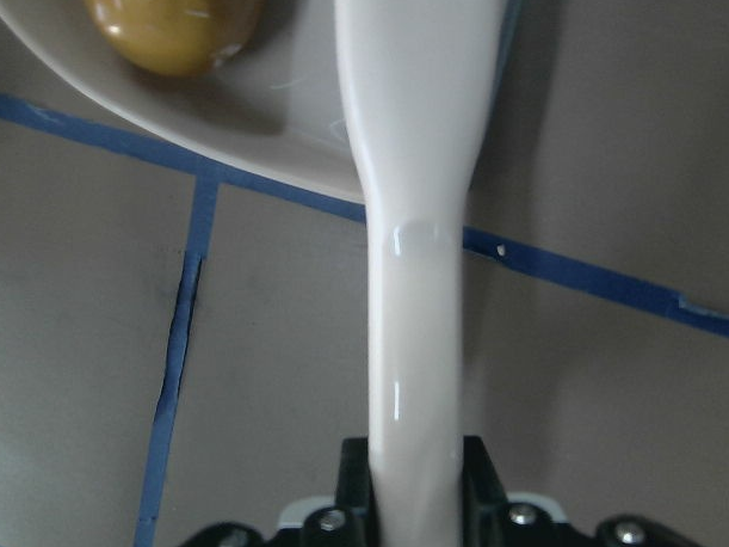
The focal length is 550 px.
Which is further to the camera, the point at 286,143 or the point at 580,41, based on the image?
the point at 286,143

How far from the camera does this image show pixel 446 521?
0.447ft

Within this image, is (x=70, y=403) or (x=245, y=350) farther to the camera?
(x=70, y=403)

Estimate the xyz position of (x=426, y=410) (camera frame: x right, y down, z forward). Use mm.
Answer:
(15, 34, 137)

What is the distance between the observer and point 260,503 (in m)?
0.245

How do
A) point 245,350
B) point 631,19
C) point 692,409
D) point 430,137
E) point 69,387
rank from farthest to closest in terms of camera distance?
1. point 69,387
2. point 245,350
3. point 692,409
4. point 631,19
5. point 430,137

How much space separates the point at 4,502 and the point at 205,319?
0.556 feet

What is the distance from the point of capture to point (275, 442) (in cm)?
23.6

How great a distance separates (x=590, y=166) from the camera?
0.178 meters

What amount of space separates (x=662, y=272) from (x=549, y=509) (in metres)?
0.099

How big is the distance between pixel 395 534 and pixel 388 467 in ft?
0.052

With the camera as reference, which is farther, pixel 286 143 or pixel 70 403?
pixel 70 403

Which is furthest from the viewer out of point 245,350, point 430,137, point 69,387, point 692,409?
point 69,387

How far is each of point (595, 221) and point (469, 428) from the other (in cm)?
8.9

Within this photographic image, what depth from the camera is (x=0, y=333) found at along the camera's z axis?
0.877 ft

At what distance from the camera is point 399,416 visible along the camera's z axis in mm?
136

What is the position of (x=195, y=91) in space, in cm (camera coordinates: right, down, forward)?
(-6.0, -6.5, 19.6)

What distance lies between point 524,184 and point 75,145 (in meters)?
0.183

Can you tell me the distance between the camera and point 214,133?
0.194 meters

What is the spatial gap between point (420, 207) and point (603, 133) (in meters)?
0.075

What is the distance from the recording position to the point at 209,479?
25.1 centimetres

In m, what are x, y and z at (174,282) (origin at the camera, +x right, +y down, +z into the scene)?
(-0.079, 0.004, 0.233)

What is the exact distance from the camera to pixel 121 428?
258 mm
